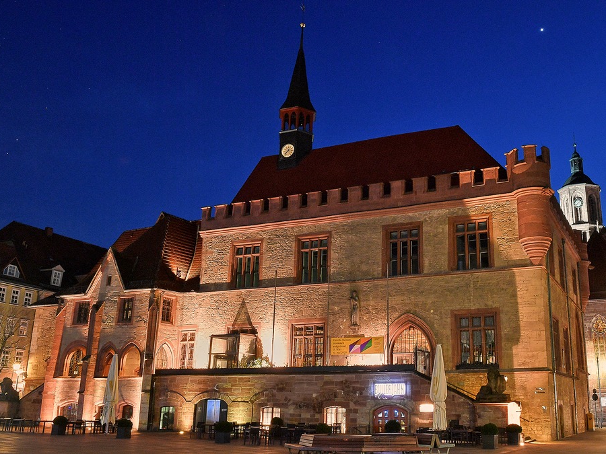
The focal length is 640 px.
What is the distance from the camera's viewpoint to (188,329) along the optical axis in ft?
119

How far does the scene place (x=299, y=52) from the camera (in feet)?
145

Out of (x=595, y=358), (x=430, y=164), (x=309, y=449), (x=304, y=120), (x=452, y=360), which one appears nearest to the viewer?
(x=309, y=449)

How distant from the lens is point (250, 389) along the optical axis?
1146 inches

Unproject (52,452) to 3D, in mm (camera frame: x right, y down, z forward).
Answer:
(-6818, 6165, 17877)

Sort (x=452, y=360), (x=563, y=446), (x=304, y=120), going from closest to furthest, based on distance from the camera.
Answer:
1. (x=563, y=446)
2. (x=452, y=360)
3. (x=304, y=120)

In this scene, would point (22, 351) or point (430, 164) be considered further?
point (22, 351)

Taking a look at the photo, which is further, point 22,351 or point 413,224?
point 22,351

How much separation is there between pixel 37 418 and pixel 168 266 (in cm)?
1154

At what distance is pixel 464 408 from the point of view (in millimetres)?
24355

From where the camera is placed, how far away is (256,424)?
2566 cm

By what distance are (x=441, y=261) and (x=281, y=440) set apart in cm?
1128

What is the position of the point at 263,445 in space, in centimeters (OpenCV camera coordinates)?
(-145, 812, 2377)

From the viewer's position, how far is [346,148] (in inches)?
1528

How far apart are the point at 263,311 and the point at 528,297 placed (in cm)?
1384

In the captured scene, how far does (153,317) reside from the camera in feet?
116

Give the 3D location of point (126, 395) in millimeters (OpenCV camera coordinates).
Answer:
(-9338, 8919, 34415)

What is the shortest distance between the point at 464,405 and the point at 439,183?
11.3 m

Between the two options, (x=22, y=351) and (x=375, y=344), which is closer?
(x=375, y=344)

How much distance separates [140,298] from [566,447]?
76.8 ft

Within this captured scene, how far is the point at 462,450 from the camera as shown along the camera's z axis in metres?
20.5

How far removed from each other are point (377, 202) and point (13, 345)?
36665 millimetres

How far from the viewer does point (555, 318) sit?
1173 inches
